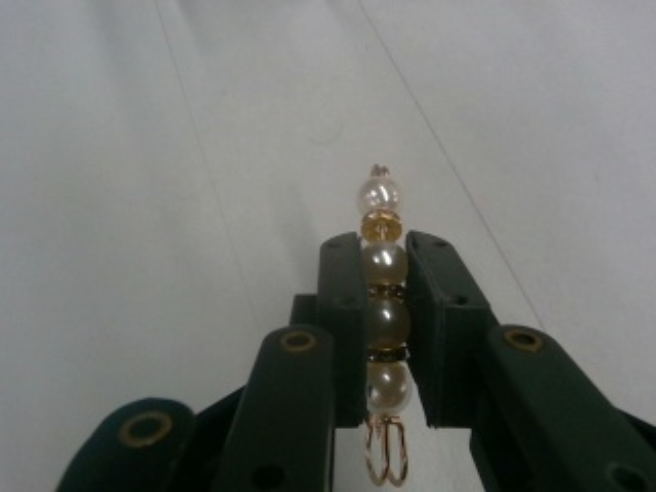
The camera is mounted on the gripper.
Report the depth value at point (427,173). About 6.9 inches
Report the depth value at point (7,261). About 6.3 inches
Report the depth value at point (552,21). About 8.1 inches
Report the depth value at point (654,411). About 5.5 inches
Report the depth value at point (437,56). About 7.8 inches
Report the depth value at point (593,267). About 6.3 inches
